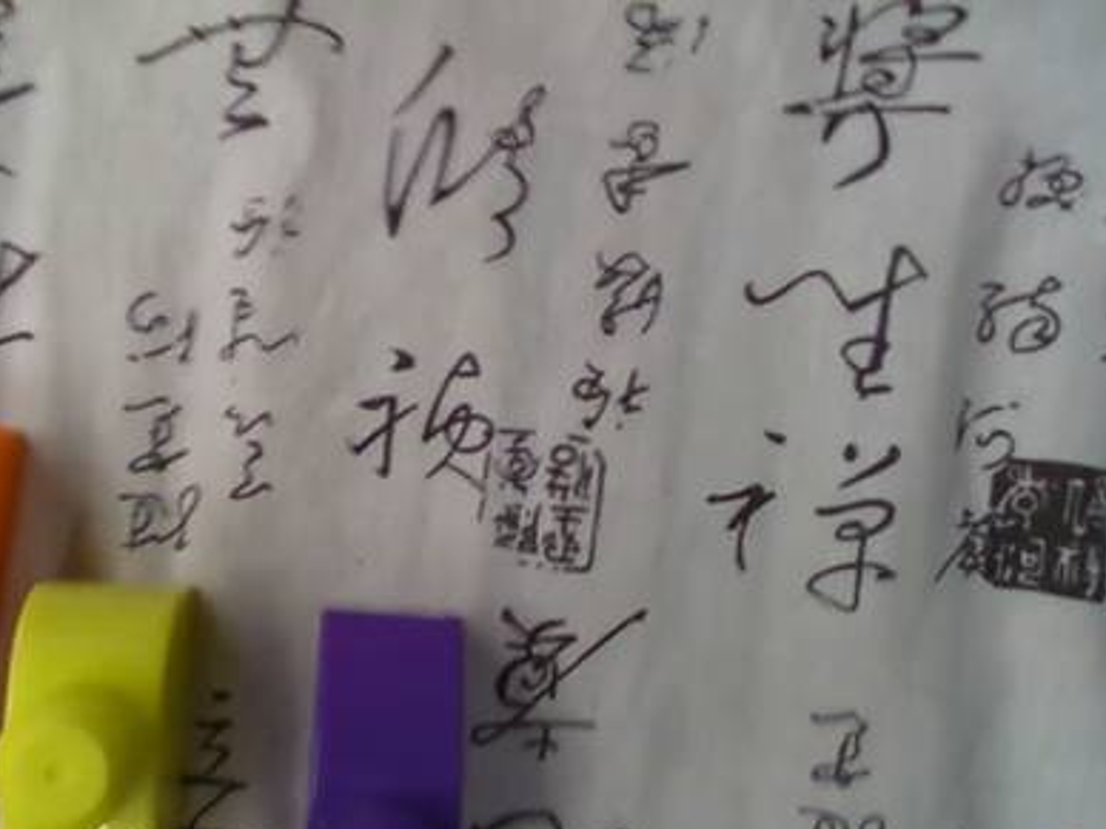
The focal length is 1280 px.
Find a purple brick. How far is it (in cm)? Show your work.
Pixel: (383, 824)
Endpoints: (314, 756), (459, 765)
Size in pixels = √((459 − 314)² + (765 − 756)²) = 145 px
True size ≈ 2.9 cm
Depth = focal length × true size / size in pixels = 1280 × 2.9 / 145 = 25.6 cm
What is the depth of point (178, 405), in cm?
29.0
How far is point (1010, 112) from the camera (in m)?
0.30
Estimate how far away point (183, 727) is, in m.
0.28
